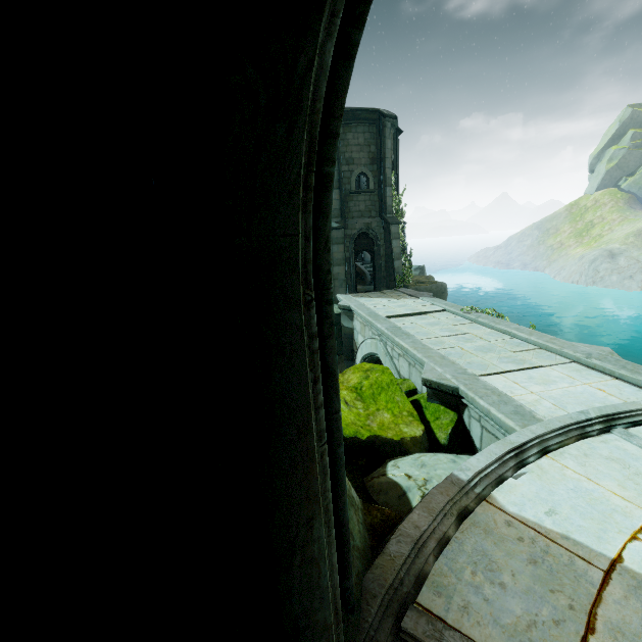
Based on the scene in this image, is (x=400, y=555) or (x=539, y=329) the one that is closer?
(x=400, y=555)

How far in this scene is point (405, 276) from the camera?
69.6 feet

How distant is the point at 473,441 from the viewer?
690 cm

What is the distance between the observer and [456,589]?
3.20 metres

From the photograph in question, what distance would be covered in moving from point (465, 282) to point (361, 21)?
69.0m

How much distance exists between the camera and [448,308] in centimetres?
1366

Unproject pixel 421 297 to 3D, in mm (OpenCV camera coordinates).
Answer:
(5028, -1165, 16200)

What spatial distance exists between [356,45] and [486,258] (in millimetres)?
78334

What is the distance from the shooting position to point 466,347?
9.66 metres

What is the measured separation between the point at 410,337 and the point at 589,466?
19.8ft

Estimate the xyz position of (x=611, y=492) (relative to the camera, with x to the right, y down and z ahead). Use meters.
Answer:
(3.75, 2.20, 4.15)

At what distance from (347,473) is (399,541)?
2.36 m

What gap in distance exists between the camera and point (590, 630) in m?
2.79

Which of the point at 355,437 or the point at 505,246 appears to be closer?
the point at 355,437

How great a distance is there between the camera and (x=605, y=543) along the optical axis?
352 cm

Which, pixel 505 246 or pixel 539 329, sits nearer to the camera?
pixel 539 329

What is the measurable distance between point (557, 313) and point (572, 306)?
5.66 feet

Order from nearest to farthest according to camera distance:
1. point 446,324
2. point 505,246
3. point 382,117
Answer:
point 446,324 → point 382,117 → point 505,246

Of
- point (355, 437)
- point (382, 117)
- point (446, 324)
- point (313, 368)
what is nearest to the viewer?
point (313, 368)

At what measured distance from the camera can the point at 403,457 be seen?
6.21m

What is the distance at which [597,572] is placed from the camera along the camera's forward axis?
3241 mm

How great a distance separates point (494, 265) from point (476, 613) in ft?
232

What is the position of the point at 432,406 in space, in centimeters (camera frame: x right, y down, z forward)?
(264, 201, 764)
